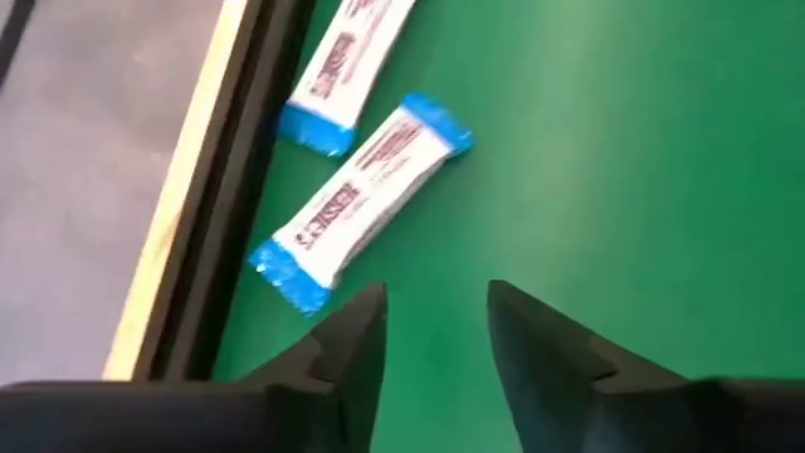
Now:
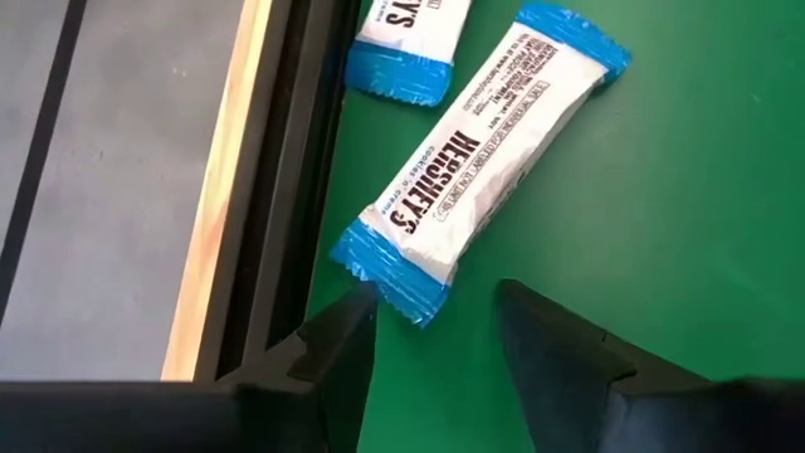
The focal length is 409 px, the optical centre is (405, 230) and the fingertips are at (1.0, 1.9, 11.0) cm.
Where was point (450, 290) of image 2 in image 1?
[332, 292]
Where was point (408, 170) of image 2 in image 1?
[310, 206]
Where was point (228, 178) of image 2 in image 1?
[181, 194]
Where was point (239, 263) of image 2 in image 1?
[184, 260]
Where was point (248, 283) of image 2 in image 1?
[188, 277]
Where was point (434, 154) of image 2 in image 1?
[329, 197]
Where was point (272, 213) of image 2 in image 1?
[211, 222]
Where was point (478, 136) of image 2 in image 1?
[360, 187]
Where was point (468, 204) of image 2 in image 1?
[347, 234]
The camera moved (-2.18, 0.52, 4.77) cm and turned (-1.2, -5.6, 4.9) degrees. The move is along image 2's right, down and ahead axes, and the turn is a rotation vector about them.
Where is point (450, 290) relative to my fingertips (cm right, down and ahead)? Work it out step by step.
Match in image 1: (332, 292)
Lens distortion: small
Corrected for the turn = (332, 292) rotated by (1.2, 5.6, -4.9) degrees = (378, 287)
Shift in x = 378 - 450 = -72 px
Pixels from centre = 378 - 405 = -27 px
Depth = (focal length · move right - pixels from centre · move ahead) / shift = (409 · (-2.18) - (-27) · 4.77) / (-72) = (-891.62 - (-128.79)) / (-72) = -762.83 / (-72) = 10.6 cm
Right of the camera = (x - centre x) · depth / focal length = (450 - 405) · 10.6 / 409 = 1.2 cm
Down from the camera = (y - centre y) · depth / focal length = (290 - 230) · 10.6 / 409 = 1.6 cm
Offset = (right, down, depth) - fingertips = (1.2, 1.6, 10.6) - (1.0, 1.9, 11.0) = (0.2, -0.3, -0.4) cm
Between the fingers? yes
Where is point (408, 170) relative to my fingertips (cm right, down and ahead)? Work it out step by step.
Match in image 1: (310, 206)
Lens distortion: small
Corrected for the turn = (310, 206) rotated by (1.2, 5.6, -4.9) degrees = (349, 204)
Shift in x = 349 - 408 = -59 px
Pixels from centre = 349 - 405 = -56 px
Depth = (focal length · move right - pixels from centre · move ahead) / shift = (409 · (-2.18) - (-56) · 4.77) / (-59) = (-891.62 - (-267.12)) / (-59) = -624.5 / (-59) = 10.6 cm
Right of the camera = (x - centre x) · depth / focal length = (408 - 405) · 10.6 / 409 = 0.1 cm
Down from the camera = (y - centre y) · depth / focal length = (170 - 230) · 10.6 / 409 = -1.6 cm
Offset = (right, down, depth) - fingertips = (0.1, -1.6, 10.6) - (1.0, 1.9, 11.0) = (-0.9, -3.5, -0.4) cm
Between the fingers? no
